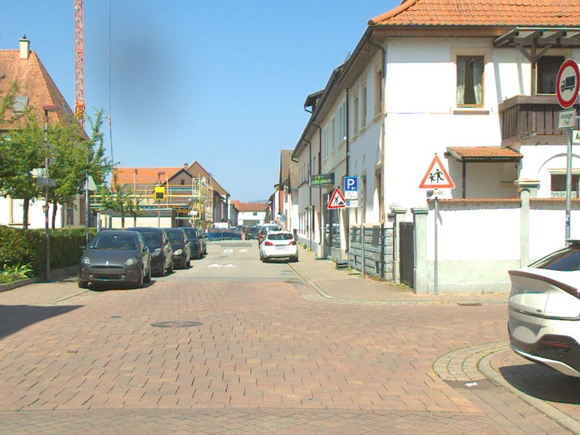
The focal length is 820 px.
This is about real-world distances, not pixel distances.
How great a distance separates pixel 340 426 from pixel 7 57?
194 feet

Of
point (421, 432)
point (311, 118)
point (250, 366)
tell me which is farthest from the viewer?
point (311, 118)

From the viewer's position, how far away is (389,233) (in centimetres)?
2281

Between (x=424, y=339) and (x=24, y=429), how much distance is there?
20.6ft

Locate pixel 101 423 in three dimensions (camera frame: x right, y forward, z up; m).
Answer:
(-1.50, 6.49, -1.56)

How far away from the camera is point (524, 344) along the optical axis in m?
8.02

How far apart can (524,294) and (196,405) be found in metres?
3.32

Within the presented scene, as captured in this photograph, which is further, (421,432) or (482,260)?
(482,260)

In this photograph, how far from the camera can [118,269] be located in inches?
839

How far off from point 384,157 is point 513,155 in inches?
142

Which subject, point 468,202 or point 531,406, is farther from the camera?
point 468,202

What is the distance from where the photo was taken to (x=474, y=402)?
754 centimetres

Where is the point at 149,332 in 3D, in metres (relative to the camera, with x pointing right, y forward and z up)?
(-2.03, 11.86, -1.59)

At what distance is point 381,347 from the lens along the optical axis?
1067cm

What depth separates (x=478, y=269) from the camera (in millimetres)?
18636

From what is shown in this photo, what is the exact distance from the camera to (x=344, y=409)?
7.06m

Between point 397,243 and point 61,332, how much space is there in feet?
37.2

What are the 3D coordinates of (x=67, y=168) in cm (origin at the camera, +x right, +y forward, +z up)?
(-714, 2629, 150)

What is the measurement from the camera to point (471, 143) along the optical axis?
22931 millimetres

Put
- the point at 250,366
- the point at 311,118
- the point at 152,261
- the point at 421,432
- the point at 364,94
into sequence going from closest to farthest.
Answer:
the point at 421,432 → the point at 250,366 → the point at 152,261 → the point at 364,94 → the point at 311,118

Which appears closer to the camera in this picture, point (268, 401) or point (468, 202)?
point (268, 401)

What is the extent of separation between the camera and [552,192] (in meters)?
21.6

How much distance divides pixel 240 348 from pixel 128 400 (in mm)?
3025
